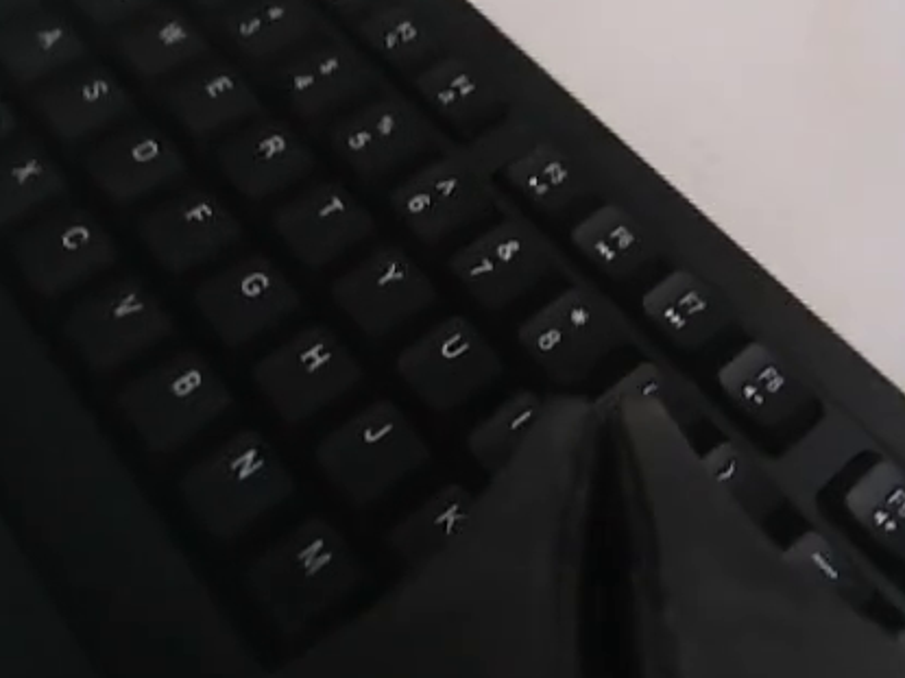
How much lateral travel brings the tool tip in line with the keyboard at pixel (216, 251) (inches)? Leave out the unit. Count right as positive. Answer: -3
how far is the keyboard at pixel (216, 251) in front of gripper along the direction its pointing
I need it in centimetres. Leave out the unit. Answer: 8
